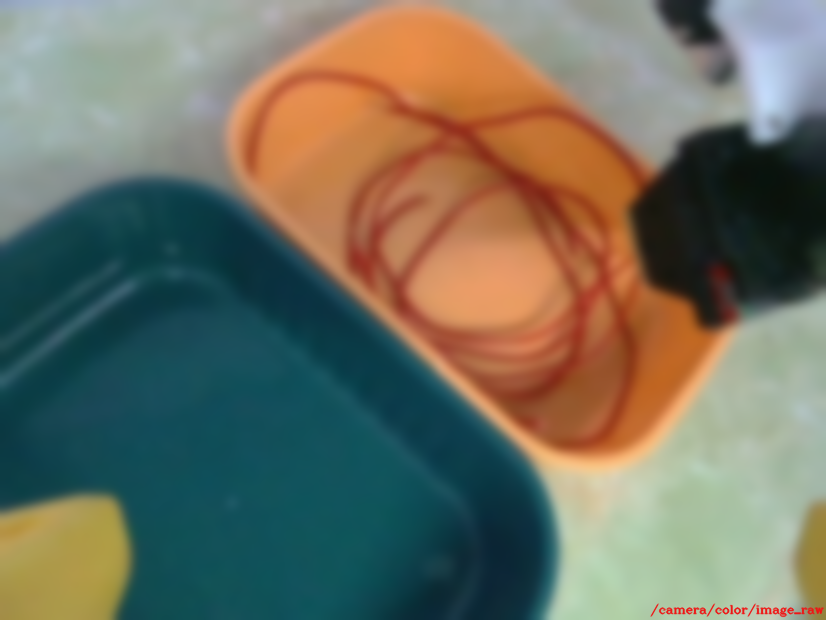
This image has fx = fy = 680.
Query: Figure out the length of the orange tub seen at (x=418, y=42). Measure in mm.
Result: Around 244 millimeters.
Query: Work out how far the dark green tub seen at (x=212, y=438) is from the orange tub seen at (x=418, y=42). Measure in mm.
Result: Around 232 millimeters.
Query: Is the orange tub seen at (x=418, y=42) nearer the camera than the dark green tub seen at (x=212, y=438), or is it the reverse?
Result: The dark green tub.
